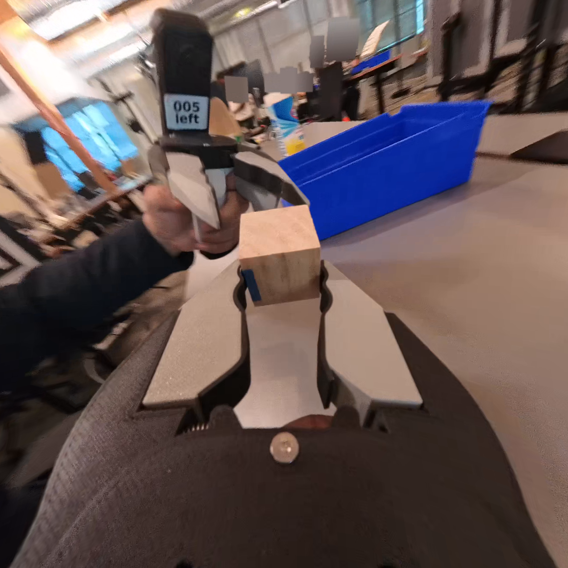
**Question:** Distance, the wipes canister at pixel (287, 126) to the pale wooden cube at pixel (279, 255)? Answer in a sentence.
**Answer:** A straight line from the wipes canister at pixel (287, 126) to the pale wooden cube at pixel (279, 255) would be 0.8 meters long.

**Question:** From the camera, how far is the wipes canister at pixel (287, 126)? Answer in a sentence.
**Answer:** The wipes canister at pixel (287, 126) appears at a camera distance of 0.8 meters.

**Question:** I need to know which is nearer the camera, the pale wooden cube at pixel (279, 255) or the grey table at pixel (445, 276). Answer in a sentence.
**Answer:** Of the pale wooden cube at pixel (279, 255) and the grey table at pixel (445, 276), the shallower in depth is the pale wooden cube.

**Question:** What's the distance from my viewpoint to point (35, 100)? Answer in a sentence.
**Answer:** By my estimate, point (35, 100) is 3.5 meters from the camera.

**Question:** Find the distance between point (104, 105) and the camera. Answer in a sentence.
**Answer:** The camera sees point (104, 105) at a depth of 4.6 meters.

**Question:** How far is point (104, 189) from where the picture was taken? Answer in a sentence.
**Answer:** From the lens, point (104, 189) is about 4.1 meters away.

